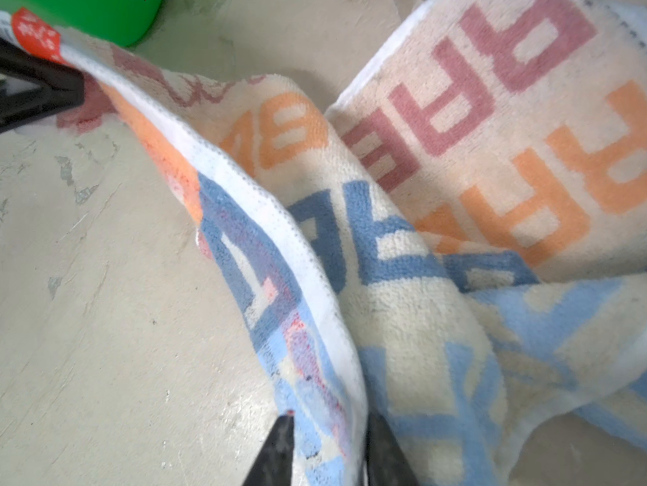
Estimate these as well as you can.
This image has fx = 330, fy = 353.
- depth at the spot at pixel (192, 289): 21.1 centimetres
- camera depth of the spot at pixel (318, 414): 12.6 centimetres
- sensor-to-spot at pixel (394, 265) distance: 11.2 centimetres
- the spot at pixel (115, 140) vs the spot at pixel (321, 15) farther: the spot at pixel (115, 140)
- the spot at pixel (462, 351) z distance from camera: 9.8 centimetres
